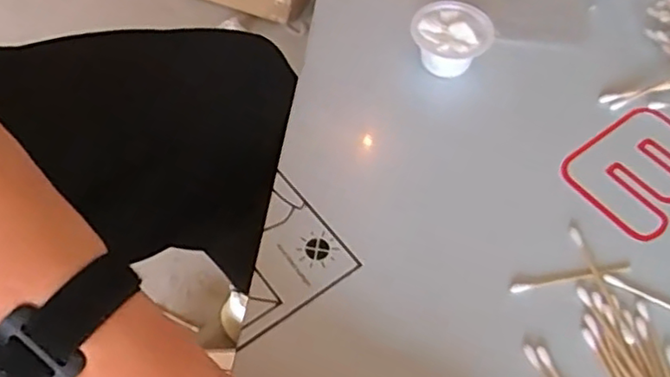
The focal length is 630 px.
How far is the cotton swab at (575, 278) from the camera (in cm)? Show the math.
Edge pixels: (508, 287), (629, 266)
Actual size ≈ 6.7 cm
Size in the image = √((629 - 508)² + (287 - 266)²) = 123 px
Depth = focal length × actual size / size in the image = 630 × 6.7 / 123 = 34.3 cm
